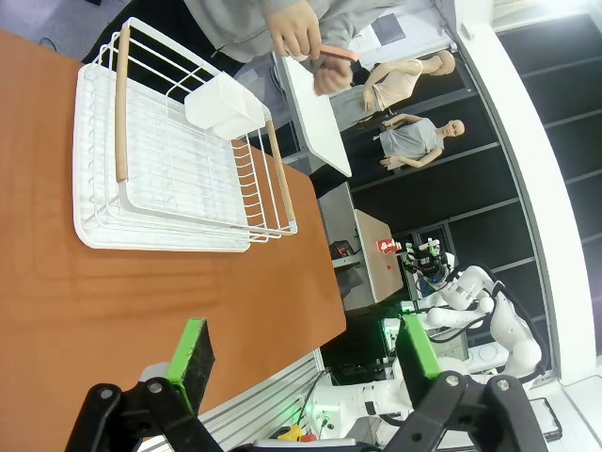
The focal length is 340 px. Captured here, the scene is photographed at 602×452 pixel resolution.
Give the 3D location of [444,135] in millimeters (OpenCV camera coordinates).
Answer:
(1257, -840, 2696)

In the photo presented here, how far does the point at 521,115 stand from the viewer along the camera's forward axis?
4.091 metres

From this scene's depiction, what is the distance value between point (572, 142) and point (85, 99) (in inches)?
220.17

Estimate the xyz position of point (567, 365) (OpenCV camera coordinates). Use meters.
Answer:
(3.601, 1.793, 3.298)

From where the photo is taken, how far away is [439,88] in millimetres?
4630

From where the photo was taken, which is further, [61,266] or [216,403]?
[216,403]

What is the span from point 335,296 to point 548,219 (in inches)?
164.47

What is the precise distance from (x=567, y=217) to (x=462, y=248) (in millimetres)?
1638

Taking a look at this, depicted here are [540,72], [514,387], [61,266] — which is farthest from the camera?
[540,72]

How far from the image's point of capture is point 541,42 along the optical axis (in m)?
3.966

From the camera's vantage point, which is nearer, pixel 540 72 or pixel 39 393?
pixel 39 393

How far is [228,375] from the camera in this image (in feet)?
1.903

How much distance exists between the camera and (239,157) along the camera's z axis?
84.6 cm

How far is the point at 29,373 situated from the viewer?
271 millimetres

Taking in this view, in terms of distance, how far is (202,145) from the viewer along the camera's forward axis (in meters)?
0.719

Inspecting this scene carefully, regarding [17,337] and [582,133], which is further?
[582,133]

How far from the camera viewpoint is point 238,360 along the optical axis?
62.3 cm

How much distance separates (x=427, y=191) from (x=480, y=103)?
1.643m

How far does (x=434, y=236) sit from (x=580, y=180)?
2466 mm

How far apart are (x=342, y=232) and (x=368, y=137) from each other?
1.670m

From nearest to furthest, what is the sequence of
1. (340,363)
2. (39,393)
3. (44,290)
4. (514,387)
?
(514,387) → (39,393) → (44,290) → (340,363)

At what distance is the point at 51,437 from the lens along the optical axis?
26.1cm

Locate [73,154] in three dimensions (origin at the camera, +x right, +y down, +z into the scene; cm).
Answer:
(-31.5, -10.8, 39.6)
